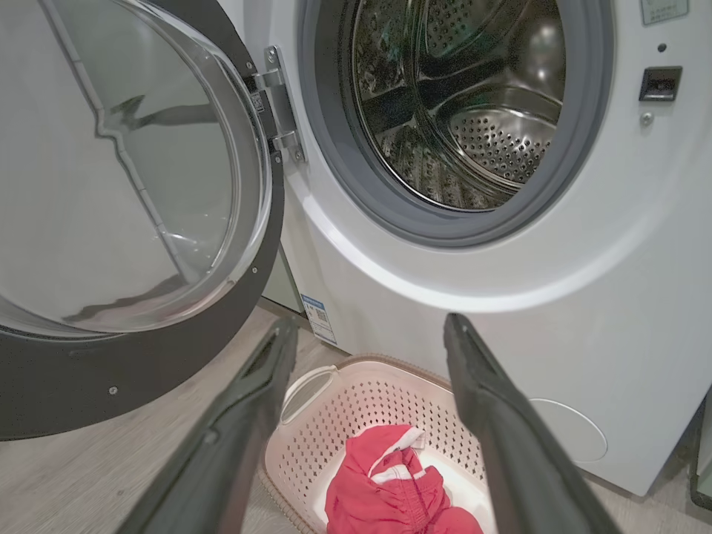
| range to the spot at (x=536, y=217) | 347 mm |
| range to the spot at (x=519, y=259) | 380 mm |
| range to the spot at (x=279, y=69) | 449 mm |
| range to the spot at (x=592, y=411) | 396 mm |
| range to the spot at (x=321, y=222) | 552 mm |
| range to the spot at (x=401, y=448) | 487 mm |
